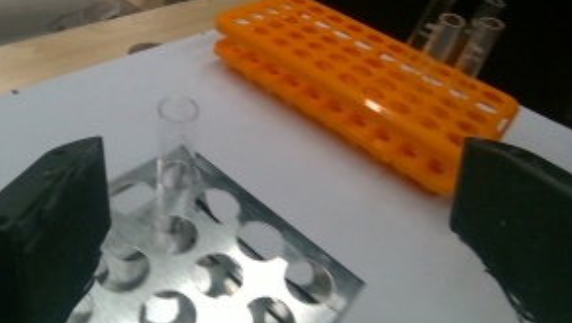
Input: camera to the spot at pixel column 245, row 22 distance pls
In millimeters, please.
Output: About 373 mm.
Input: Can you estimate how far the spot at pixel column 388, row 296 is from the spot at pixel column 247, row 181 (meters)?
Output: About 0.114 m.
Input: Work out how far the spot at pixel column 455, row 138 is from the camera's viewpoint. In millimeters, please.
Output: About 313 mm.
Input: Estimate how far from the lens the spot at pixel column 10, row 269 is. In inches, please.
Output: About 2.3 in.
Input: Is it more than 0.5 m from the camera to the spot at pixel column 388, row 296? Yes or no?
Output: No.
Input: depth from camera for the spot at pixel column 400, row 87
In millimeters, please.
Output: About 343 mm.
